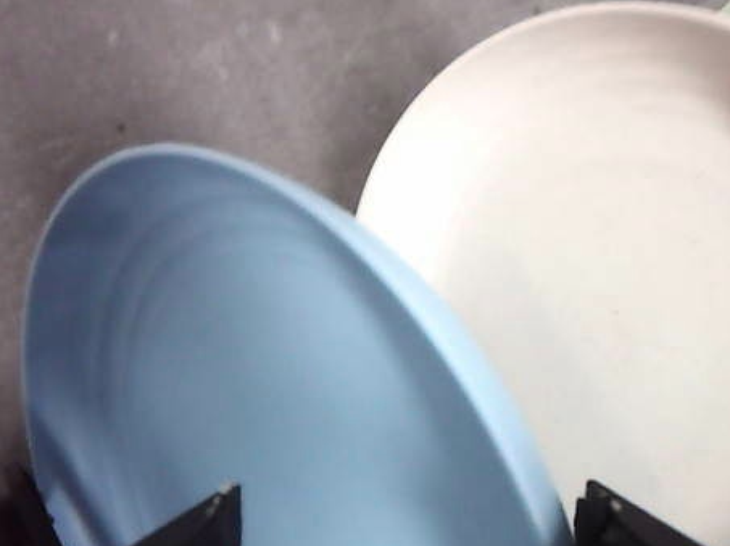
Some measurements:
The arm's lateral step to align the jaws with the blue plate at (x=226, y=334) is 1.9in to the left.
The arm's lateral step to align the jaws with the cream-white plate at (x=659, y=205) is 3.0in to the right.
In the gripper's forward direction, the gap from the tips to the blue plate at (x=226, y=334) measures 2.6in.
Pointing the TCP at the blue plate at (x=226, y=334) means moving it in the image up.
Projected onto the approach axis, the distance from the fingertips to the cream-white plate at (x=659, y=205) comes to 4.4in.
